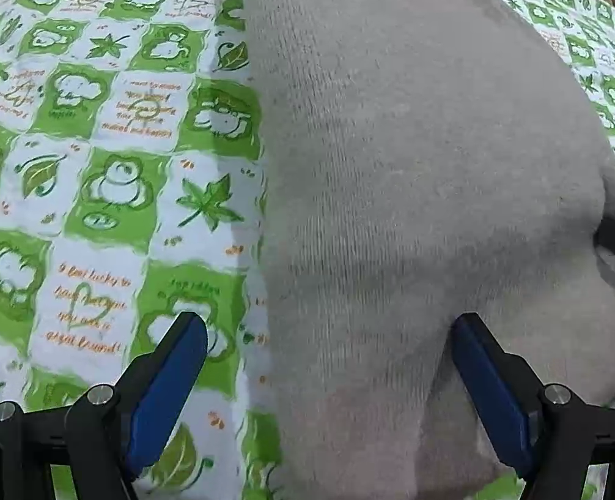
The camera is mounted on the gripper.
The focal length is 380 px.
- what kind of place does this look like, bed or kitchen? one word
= Bed
- Not the pixel distance, the real one: how far is the grey knitted garment located at (398, 148) from the spot at pixel (589, 6), in mm? Just the number.
= 533
- Measure how far the green-and-white patterned bed sheet located at (92, 111) and the spot at pixel (570, 316) are from each other. (Unit: mm) Just the number.
= 228
- depth from camera for the green-and-white patterned bed sheet located at (92, 111)
(Unit: mm) Just the number.
= 150
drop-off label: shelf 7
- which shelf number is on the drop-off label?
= The label says shelf 7.
- From where this photo was taken, how far away is the grey knitted garment located at (398, 148), in mm? Just the number.
= 103
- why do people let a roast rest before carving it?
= Resting lets the juices settle back into the meat so less runs out when it's cut.
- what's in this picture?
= A grey knitted garment lies on a green and white patterned sheet, with two dark gripper fingers with blue pads at the bottom of the view.
